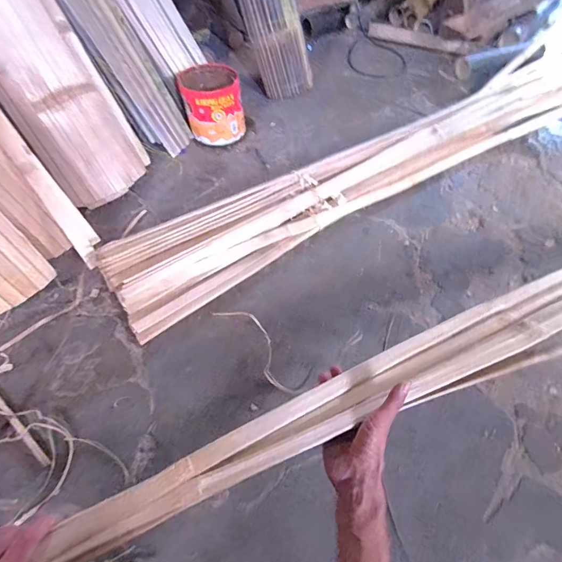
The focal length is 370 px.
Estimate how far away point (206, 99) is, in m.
0.95
